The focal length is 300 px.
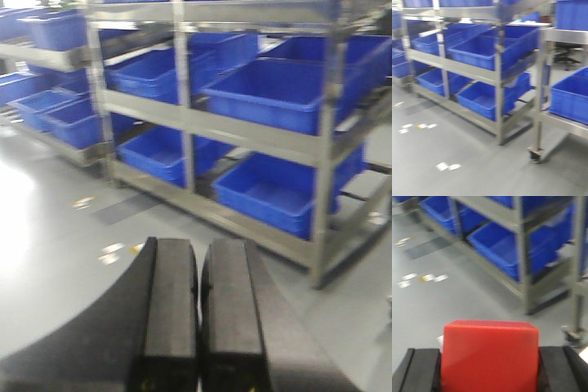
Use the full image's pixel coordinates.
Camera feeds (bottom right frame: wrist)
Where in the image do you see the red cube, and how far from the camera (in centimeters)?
(489, 372), 10.4 centimeters

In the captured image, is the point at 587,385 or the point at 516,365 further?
the point at 516,365

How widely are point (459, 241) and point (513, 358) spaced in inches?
70.38

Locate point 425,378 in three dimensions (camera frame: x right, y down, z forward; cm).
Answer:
(-2.0, 2.6, 9.4)

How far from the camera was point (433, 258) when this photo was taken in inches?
82.28

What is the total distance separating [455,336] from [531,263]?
52.48 inches

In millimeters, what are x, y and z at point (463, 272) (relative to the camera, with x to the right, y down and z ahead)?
(-166, -138, 1899)

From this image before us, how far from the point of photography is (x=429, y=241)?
2313mm

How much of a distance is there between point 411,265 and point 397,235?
21.66 inches

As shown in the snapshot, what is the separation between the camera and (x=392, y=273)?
2017mm

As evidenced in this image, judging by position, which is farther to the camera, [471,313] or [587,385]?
[471,313]

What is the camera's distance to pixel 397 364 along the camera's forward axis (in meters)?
1.40

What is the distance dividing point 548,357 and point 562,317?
1429 millimetres

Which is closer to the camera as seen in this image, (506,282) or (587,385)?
(587,385)

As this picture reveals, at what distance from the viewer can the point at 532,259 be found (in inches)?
55.11

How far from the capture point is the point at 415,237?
238.9 cm

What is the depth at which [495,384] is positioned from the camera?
10.5 cm

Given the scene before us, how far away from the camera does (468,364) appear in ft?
0.34
